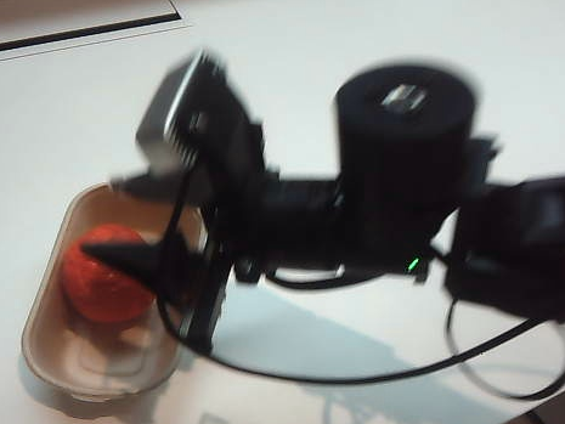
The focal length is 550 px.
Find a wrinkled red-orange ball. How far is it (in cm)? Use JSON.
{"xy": [105, 295], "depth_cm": 40.6}
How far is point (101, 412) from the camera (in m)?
0.42
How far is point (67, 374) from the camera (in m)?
0.42
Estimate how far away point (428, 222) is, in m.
0.27
